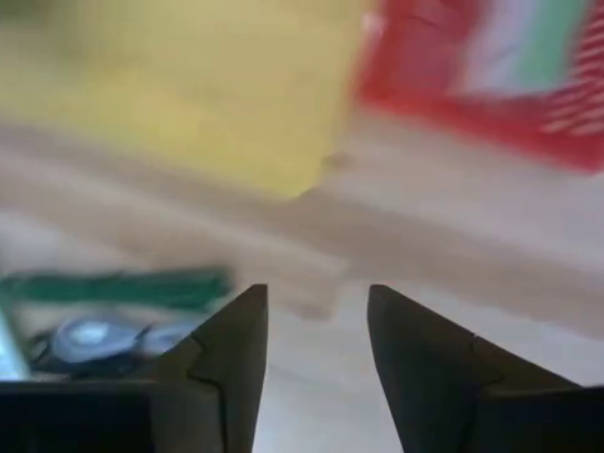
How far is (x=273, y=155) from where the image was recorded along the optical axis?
0.813ft

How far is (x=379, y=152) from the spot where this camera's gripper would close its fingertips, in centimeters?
14.9

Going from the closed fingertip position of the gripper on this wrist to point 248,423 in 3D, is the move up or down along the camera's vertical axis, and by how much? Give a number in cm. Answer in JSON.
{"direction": "down", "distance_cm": 1.9}

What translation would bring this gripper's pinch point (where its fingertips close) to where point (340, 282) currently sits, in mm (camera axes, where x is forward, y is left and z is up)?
(151, -19, -16)

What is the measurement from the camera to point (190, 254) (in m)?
0.270

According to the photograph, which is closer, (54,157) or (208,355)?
(208,355)

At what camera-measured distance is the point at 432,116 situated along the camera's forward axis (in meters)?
0.200

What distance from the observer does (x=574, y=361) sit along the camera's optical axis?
0.828 feet

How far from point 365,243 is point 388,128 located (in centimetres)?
6.9

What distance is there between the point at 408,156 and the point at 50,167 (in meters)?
0.235

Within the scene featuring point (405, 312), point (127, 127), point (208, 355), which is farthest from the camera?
point (127, 127)

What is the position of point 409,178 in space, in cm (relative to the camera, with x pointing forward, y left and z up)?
(24.0, -6.2, 2.8)

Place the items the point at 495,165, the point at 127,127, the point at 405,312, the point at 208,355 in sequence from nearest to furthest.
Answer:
the point at 208,355
the point at 405,312
the point at 495,165
the point at 127,127

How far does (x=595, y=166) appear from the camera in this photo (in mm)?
174

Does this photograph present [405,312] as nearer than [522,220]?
Yes

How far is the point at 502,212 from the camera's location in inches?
9.38

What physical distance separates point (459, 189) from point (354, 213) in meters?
0.061

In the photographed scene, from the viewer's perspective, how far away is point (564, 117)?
0.607 feet

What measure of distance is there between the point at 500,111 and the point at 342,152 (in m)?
0.084

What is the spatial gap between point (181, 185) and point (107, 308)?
10.8 cm

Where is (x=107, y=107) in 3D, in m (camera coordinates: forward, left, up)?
(0.255, 0.125, 0.076)

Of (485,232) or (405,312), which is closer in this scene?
(405,312)

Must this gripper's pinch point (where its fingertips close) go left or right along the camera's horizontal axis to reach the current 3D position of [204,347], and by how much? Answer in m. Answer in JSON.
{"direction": "left", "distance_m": 0.021}

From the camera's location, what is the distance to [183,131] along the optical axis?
252 mm

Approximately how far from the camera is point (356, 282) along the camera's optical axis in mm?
259

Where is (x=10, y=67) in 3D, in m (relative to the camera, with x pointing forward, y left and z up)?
(0.257, 0.192, 0.105)

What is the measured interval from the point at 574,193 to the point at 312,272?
153 millimetres
